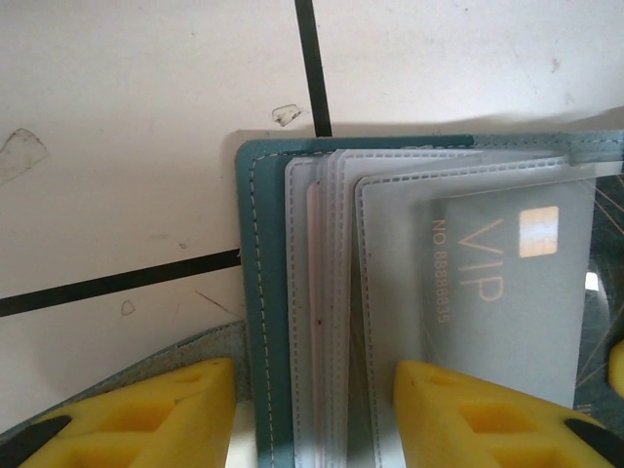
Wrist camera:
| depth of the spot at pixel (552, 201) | 9.7 cm. |
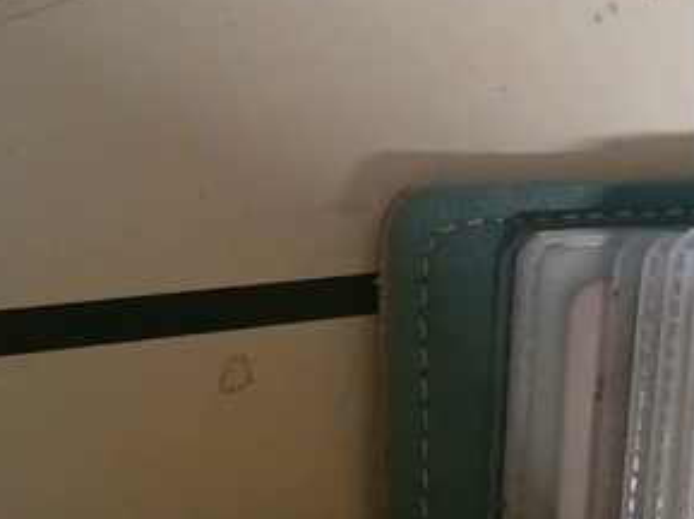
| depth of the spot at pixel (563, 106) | 9.2 cm. |
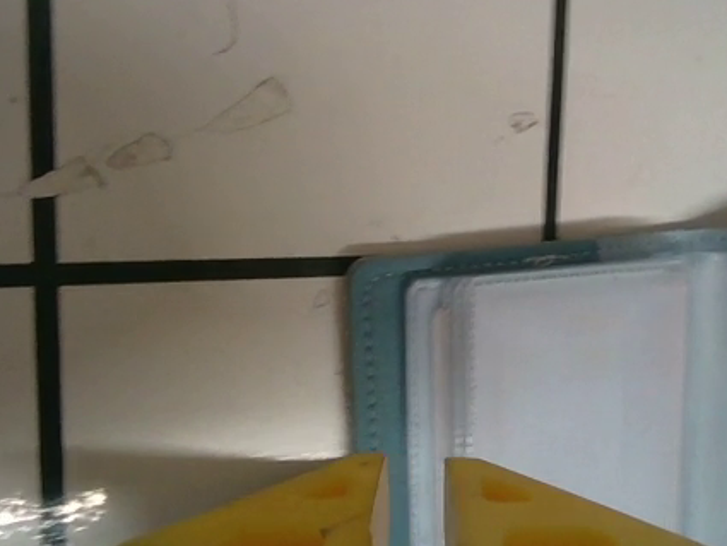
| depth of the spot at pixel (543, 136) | 14.4 cm. |
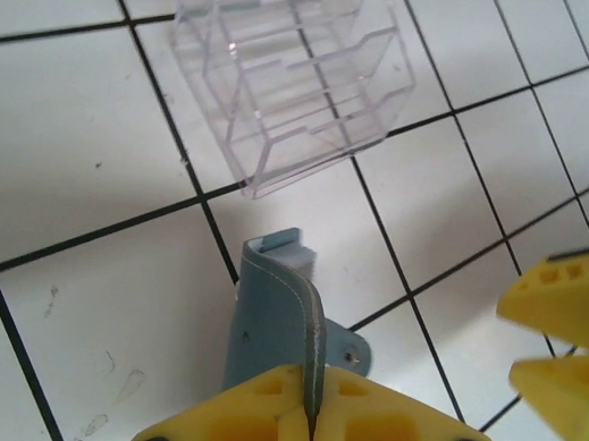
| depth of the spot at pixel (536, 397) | 18.8 cm. |
